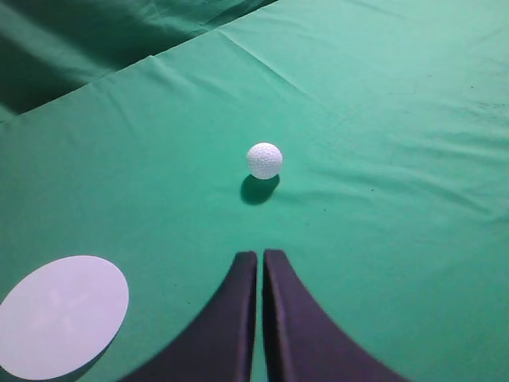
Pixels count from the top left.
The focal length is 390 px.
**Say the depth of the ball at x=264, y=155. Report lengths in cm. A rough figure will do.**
From the viewpoint of this photo, the ball at x=264, y=155 is 38 centimetres away.

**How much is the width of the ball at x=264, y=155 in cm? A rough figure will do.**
A gripper closing on the ball at x=264, y=155 needs an opening of about 3 centimetres.

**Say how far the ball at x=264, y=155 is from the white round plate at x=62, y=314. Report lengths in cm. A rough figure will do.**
The estimated distance from the white round plate at x=62, y=314 to the ball at x=264, y=155 is 22 centimetres.

